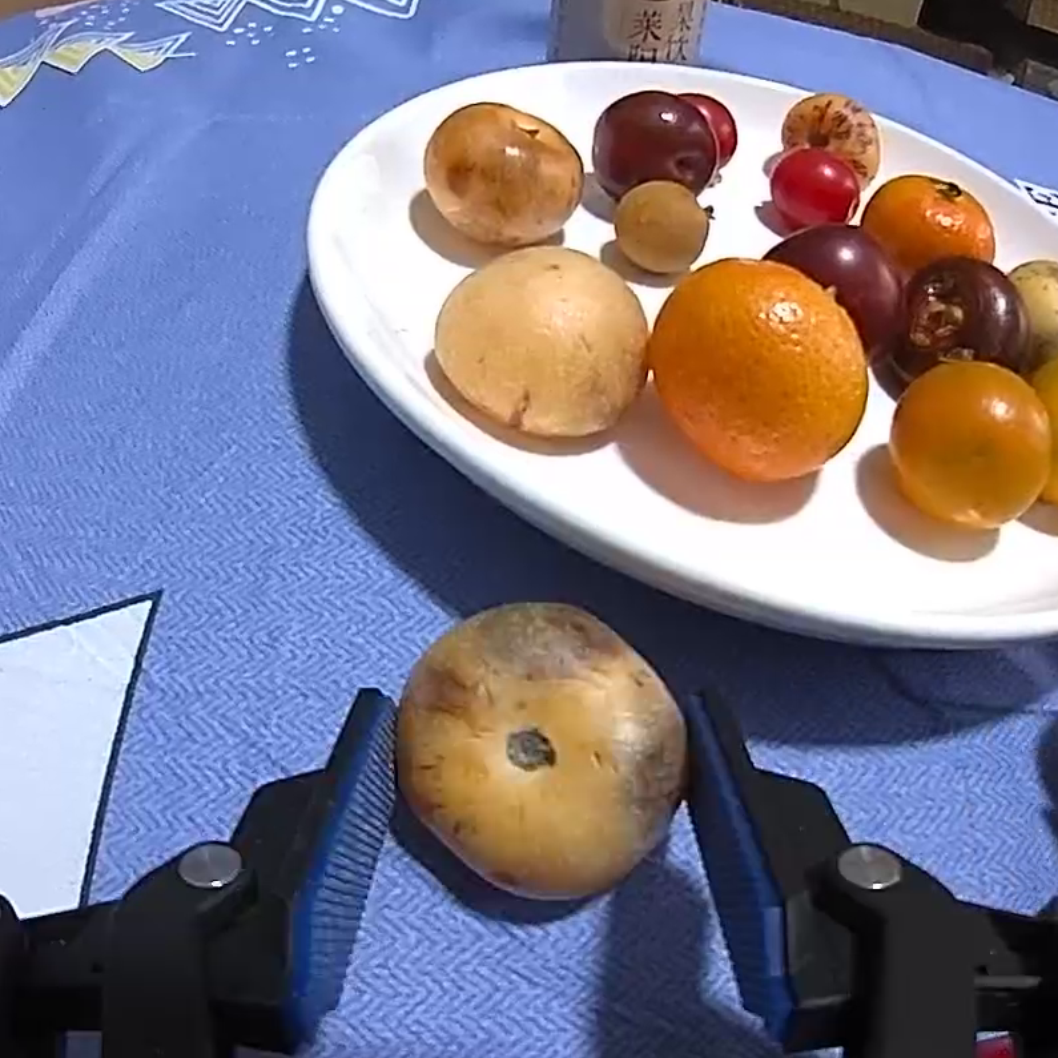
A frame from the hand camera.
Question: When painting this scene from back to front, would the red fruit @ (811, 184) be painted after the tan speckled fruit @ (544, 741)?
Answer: No

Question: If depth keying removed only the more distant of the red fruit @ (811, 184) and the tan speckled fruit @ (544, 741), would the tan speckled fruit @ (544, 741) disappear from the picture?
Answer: No

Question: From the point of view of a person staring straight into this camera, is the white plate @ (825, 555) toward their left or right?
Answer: Left

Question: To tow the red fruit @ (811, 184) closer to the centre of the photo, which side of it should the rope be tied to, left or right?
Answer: Left

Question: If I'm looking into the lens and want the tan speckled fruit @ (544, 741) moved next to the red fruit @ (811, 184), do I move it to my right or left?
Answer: Left

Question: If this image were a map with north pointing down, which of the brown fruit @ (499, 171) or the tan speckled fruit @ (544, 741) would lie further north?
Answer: The tan speckled fruit

